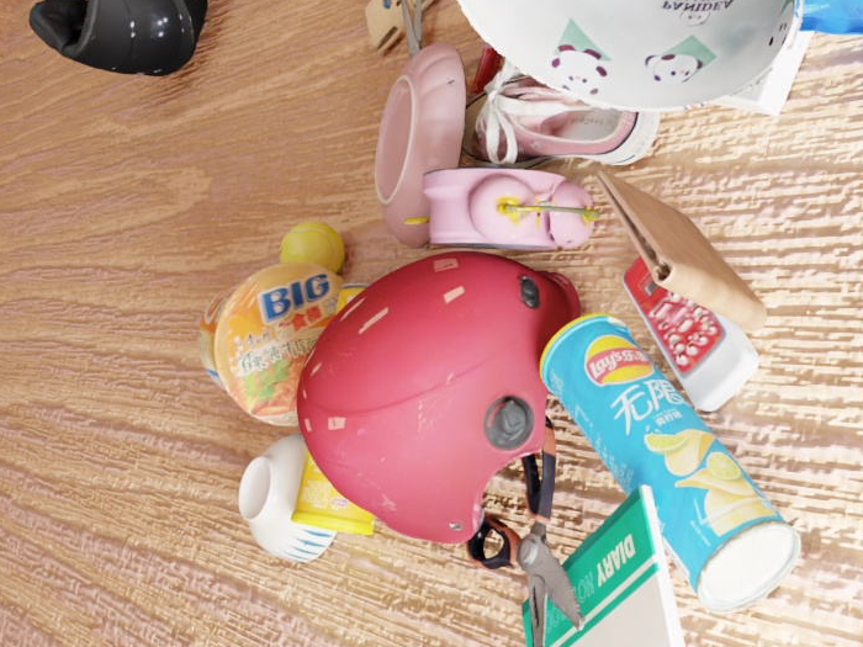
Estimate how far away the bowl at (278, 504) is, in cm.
104.7
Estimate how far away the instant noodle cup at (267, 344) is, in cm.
108.4
